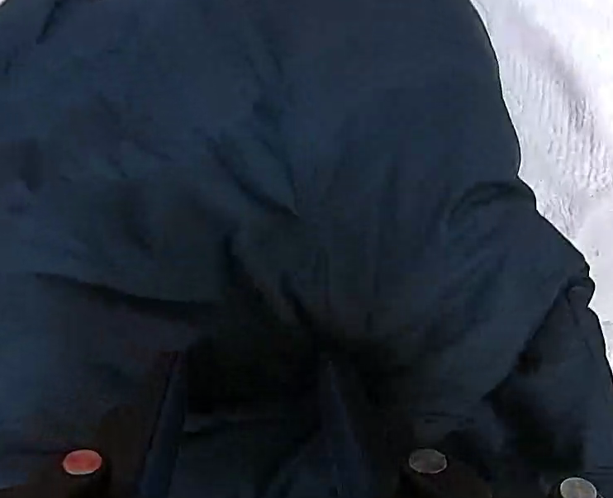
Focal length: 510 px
Estimate the camera's range to the point at (447, 143). Answer: ~4.6 in.
Could you tell me how far apart the point at (353, 401) and the point at (193, 132) really are? Answer: ~3.8 in.
Quick one: depth of the point at (353, 401)? Answer: ~3.8 in.
Relative to the camera, is the point at (280, 239) nearer than the point at (193, 132)? Write 1 for yes and 0 for no. Answer: 1
The point at (261, 138) and the point at (90, 90): which of them is farther from the lens? Answer: The point at (90, 90).
